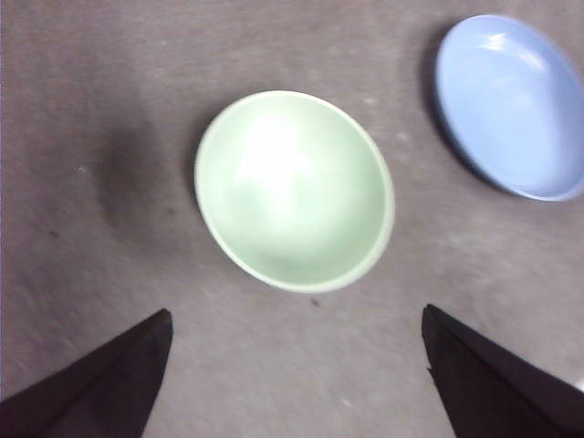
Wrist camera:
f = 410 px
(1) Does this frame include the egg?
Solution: nope
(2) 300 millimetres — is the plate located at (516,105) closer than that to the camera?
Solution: nope
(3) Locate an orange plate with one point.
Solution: The camera can't see the orange plate from here.
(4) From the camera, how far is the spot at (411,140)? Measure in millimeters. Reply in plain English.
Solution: Roughly 386 millimetres.
